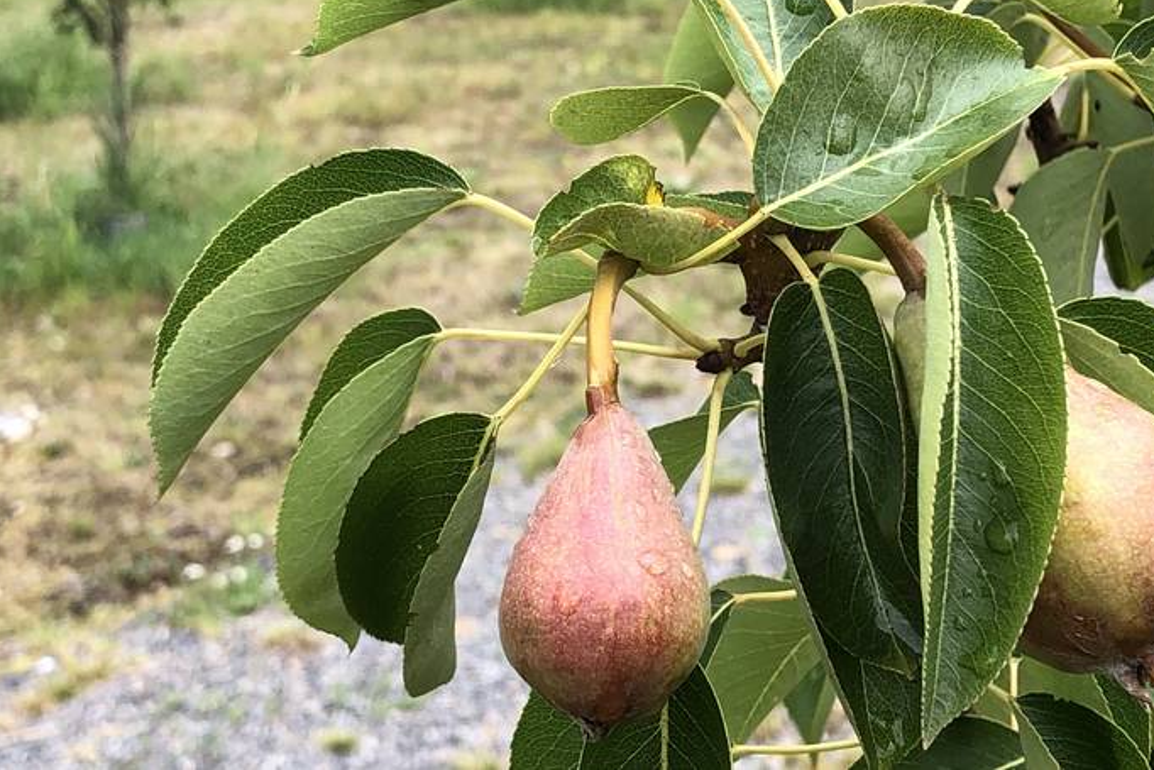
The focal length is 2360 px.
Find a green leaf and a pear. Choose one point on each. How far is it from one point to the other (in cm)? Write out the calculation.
Green leaf: at (985, 451), depth ≈ 40.5 cm
Pear: at (604, 581), depth ≈ 40.6 cm
Gap in the image plane ≈ 6.9 cm
Depth gap = 40.6 - 40.5 = 0.1 cm
Straight-line distance = sqrt(gap in the image plane^2 + depth gap^2) = sqrt(6.9^2 + 0.1^2) = 6.9 cm
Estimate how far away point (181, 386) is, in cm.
47.5
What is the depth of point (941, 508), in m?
0.401
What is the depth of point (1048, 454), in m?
0.401
